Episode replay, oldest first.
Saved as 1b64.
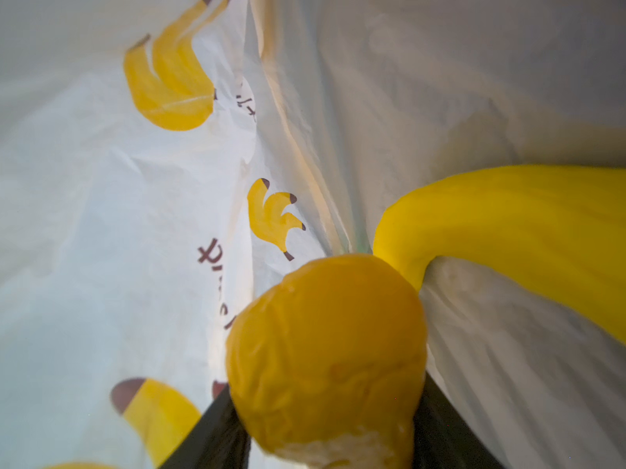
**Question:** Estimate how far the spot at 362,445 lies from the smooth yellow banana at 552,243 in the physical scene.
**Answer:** roughly 6.8 cm

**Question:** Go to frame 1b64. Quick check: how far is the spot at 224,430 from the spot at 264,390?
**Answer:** roughly 2.3 cm

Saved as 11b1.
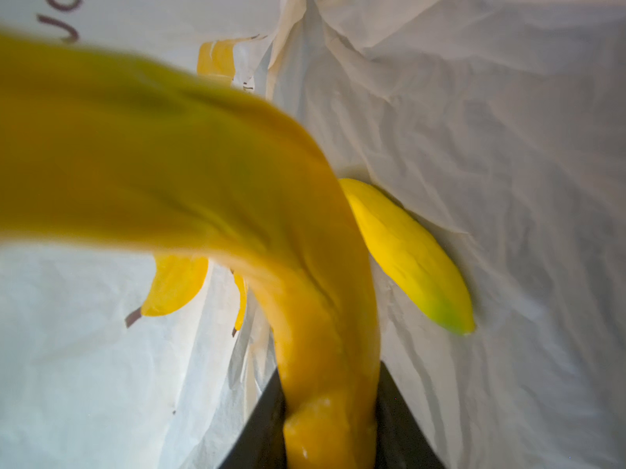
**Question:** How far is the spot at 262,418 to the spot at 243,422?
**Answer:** roughly 27.9 cm

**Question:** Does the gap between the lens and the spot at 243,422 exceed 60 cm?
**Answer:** no

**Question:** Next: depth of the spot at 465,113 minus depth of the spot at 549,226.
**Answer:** roughly 2.5 cm

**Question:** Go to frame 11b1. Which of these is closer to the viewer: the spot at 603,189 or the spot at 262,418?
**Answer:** the spot at 262,418

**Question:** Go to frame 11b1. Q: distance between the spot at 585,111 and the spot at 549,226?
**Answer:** roughly 4.2 cm

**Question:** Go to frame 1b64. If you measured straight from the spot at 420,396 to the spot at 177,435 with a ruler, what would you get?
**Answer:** roughly 27.3 cm

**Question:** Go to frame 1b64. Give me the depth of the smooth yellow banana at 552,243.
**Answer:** roughly 6.6 cm

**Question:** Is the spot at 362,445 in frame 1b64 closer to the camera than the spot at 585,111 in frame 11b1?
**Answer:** yes

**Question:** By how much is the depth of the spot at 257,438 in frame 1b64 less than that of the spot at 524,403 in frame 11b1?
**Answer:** 5.3 cm

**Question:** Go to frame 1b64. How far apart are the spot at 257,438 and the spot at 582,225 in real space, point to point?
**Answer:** roughly 9.4 cm

